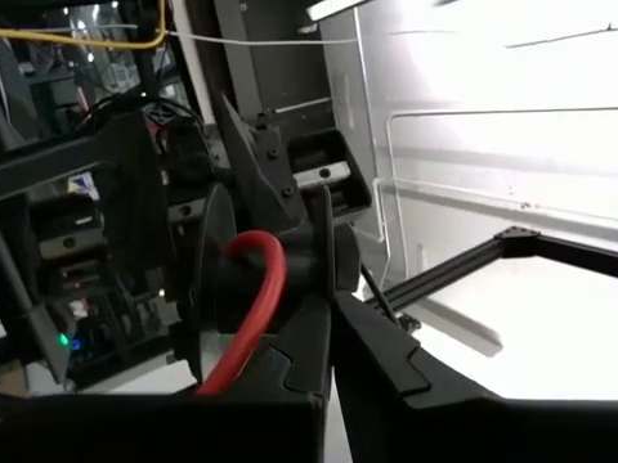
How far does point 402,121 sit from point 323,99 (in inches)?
30.31

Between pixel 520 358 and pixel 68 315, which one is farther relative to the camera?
pixel 520 358

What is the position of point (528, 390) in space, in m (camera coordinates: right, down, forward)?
(1.542, 1.122, 3.001)

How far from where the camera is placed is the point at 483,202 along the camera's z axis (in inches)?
109.70

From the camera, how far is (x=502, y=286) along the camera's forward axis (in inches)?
119.96

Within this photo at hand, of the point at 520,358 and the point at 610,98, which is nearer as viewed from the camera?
the point at 610,98

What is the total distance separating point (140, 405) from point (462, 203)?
3.10m

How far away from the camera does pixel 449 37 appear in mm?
2549

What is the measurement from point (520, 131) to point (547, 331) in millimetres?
1369

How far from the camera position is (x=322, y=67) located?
11.433 ft

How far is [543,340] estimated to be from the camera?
2.92 meters

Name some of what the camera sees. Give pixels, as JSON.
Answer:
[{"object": "red cord", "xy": [274, 273]}]

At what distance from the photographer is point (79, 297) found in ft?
0.69

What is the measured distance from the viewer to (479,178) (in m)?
2.76

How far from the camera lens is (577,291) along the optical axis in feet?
8.54

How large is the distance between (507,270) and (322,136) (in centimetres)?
305.8

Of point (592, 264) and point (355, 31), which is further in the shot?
point (355, 31)

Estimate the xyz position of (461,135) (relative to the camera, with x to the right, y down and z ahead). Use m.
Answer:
(0.978, -0.618, 2.748)
